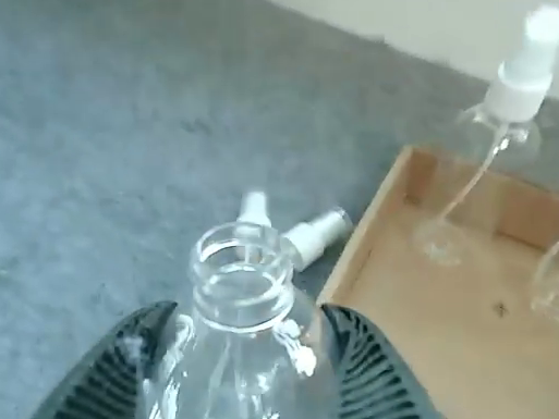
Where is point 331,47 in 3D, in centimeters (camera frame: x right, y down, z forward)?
(4.8, -14.9, 45.6)

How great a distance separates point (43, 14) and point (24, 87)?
0.123 meters

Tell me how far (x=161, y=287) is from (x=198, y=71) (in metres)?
0.221

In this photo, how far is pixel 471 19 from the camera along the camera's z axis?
0.411m

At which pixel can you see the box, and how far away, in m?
[472, 328], 0.263 m

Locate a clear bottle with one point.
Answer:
[240, 284]

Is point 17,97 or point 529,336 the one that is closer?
point 529,336

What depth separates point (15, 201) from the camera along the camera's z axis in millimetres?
309

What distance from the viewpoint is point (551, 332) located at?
0.263 meters

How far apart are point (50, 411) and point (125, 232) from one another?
227 mm

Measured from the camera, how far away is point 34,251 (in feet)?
0.929

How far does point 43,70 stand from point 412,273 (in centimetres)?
33.9

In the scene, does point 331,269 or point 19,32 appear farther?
point 19,32

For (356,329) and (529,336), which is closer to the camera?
(356,329)

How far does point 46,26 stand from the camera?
46.0 centimetres

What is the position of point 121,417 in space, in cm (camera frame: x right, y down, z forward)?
(-2.8, 3.7, 8.6)

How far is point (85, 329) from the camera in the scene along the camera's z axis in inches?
9.89

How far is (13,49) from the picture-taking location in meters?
0.430

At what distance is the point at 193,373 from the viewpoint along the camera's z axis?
10.0 centimetres
